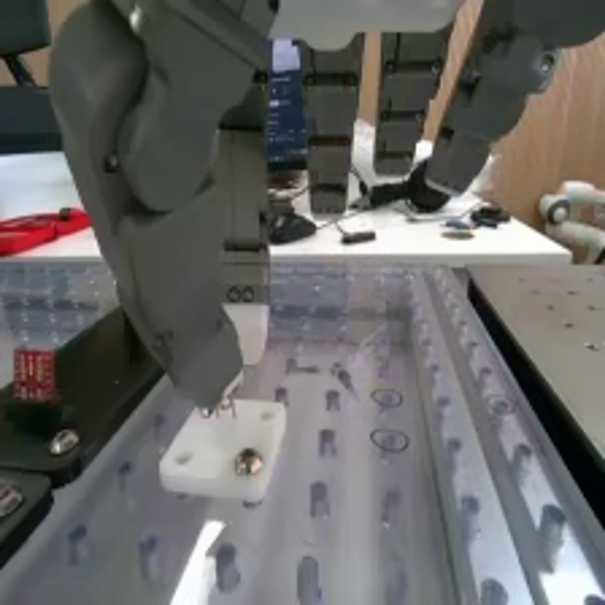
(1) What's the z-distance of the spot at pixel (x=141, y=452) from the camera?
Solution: 15.0 centimetres.
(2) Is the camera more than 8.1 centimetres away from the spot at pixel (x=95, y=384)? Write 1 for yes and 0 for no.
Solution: 1
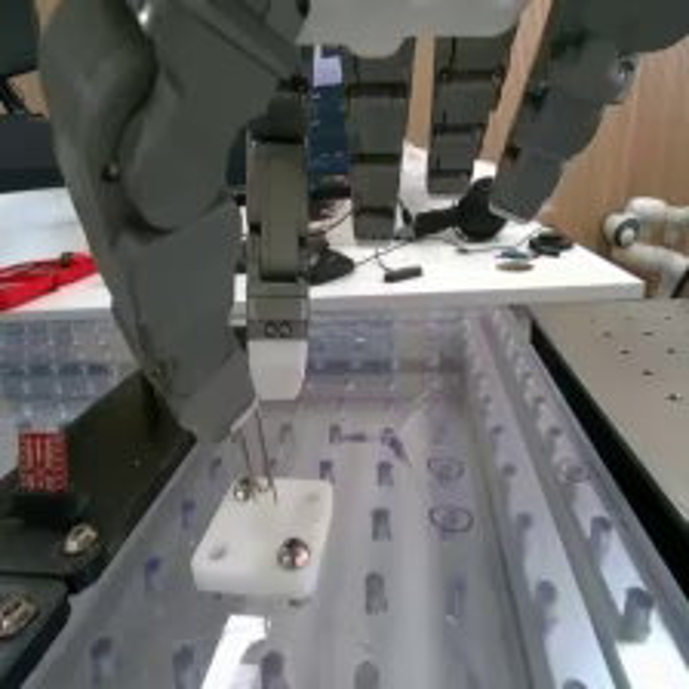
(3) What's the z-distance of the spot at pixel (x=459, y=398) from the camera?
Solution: 22.3 centimetres.
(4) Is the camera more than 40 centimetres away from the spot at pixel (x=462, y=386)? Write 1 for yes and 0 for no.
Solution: 0
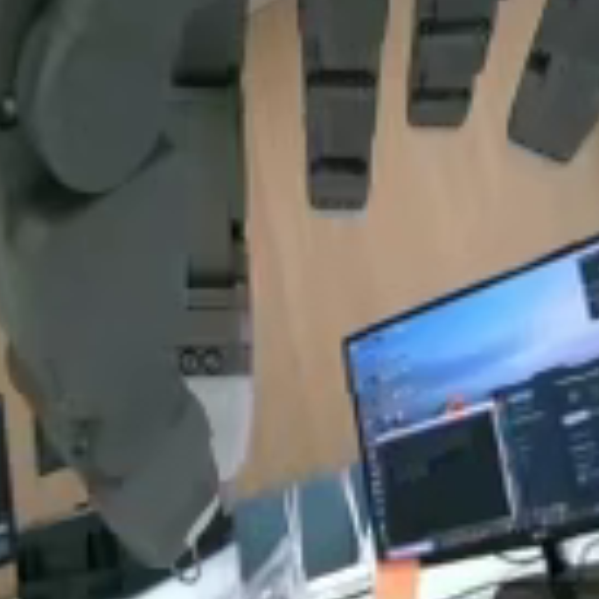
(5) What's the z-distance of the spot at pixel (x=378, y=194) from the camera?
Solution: 282.5 centimetres.
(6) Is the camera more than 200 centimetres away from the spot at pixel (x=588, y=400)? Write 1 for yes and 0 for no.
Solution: 0
